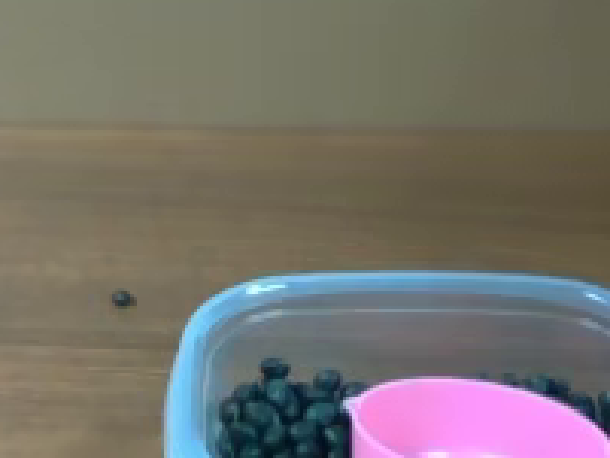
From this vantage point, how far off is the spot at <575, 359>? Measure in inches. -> ~13.7 inches
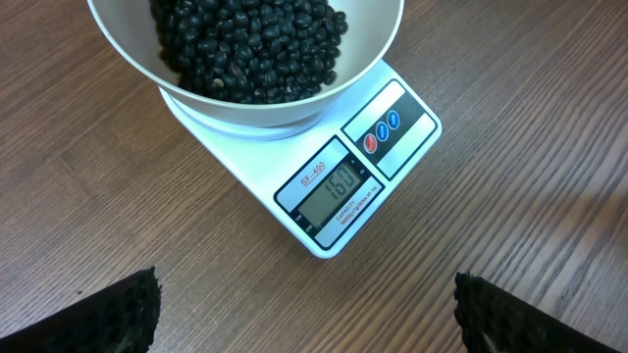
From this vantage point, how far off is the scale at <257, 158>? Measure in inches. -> ~9.0 inches
